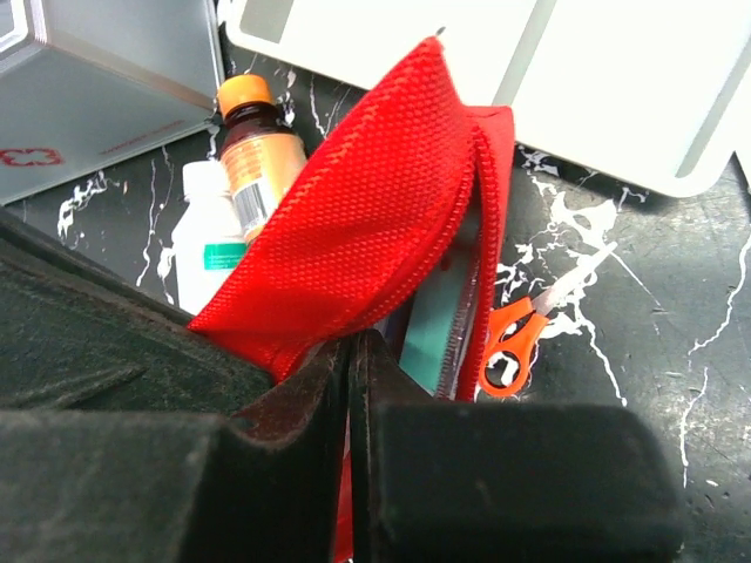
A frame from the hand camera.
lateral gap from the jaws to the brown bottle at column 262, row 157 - left 1.8 inches
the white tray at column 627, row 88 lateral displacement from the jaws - right 4.7 inches
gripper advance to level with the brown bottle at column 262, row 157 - 4.4 inches
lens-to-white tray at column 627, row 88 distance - 7.8 inches
